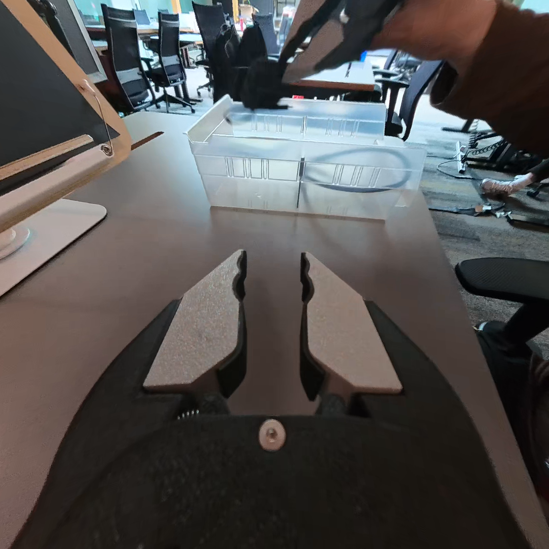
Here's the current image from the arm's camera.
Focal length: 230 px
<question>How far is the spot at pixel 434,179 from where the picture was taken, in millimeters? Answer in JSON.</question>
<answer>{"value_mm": 2155}</answer>
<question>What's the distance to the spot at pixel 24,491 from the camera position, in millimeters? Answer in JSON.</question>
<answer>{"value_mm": 137}</answer>
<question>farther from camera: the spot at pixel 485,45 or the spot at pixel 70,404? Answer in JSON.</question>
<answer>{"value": "spot at pixel 485,45"}</answer>
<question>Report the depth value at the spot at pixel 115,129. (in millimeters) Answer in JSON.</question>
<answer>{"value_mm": 284}</answer>
